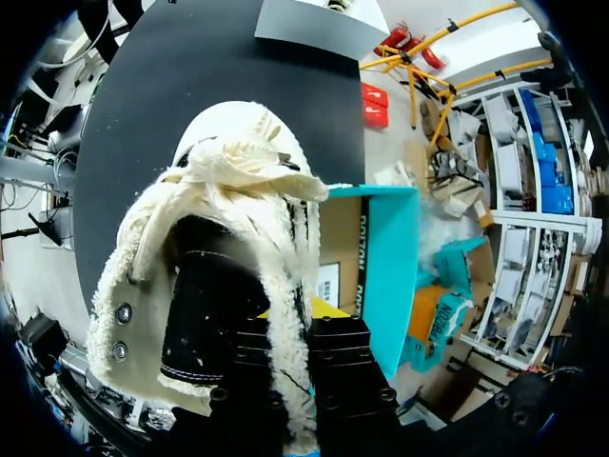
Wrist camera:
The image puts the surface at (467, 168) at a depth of 1.21 metres.
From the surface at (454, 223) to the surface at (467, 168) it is 0.48 metres.
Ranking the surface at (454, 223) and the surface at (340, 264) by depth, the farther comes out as the surface at (454, 223).
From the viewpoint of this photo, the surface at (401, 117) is 1.39 metres away.
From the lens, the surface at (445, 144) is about 1.48 metres away.
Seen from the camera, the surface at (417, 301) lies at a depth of 1.14 metres.
